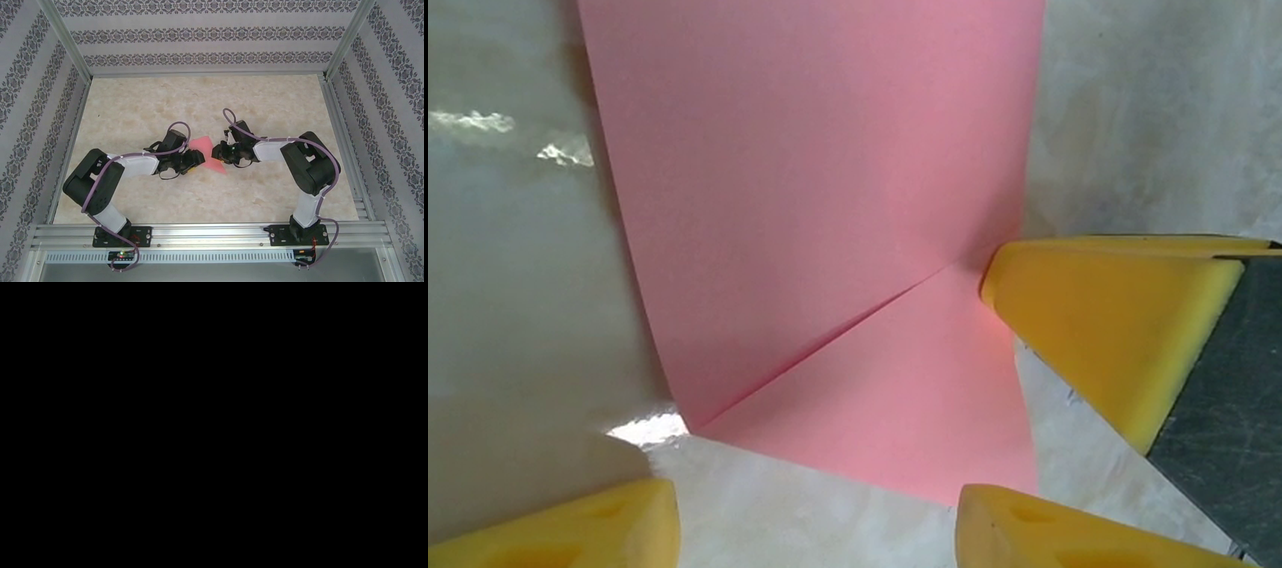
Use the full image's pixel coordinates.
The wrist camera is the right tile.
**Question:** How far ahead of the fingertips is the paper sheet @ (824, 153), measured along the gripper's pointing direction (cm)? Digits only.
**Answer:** 2.9

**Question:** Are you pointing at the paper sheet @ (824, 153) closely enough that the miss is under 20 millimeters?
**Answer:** nope

